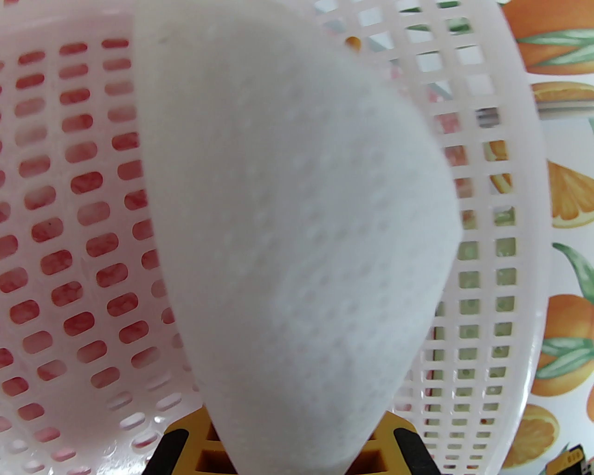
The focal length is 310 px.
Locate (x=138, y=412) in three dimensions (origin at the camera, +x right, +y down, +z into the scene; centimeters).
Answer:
(-5.0, 5.8, 8.3)

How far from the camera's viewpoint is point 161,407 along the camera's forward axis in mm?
89

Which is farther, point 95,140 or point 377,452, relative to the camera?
point 95,140

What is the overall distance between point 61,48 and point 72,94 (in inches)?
0.77

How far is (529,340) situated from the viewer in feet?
0.274

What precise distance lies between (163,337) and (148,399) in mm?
23

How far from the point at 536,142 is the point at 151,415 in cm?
15.4

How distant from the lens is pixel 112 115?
0.080 m

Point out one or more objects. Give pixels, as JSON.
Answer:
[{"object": "paper napkin", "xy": [298, 232]}]

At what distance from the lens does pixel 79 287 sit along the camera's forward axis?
2.92 inches

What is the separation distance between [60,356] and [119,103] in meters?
0.080

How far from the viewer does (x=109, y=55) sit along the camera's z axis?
0.076 metres

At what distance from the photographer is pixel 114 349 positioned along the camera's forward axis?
0.081m

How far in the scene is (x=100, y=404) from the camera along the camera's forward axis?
0.074 meters

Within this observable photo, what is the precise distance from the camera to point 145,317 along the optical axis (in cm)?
8.9

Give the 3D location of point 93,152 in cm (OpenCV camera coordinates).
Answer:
(-5.8, -2.6, 7.7)

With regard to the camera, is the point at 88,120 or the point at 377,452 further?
the point at 88,120
